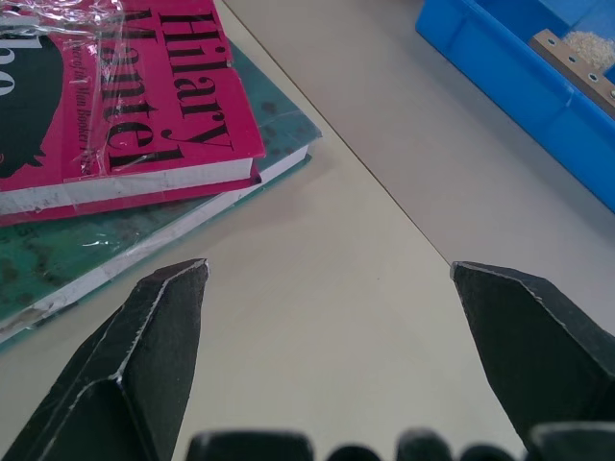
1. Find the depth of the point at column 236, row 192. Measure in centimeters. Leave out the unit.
24.5
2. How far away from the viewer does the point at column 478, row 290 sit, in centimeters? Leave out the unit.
9.0
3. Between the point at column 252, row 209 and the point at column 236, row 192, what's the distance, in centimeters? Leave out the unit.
3.0
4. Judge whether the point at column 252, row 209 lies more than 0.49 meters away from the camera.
no
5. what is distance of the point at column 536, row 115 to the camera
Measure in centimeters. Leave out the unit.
35.9
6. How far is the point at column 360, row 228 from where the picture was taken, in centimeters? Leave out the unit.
29.1
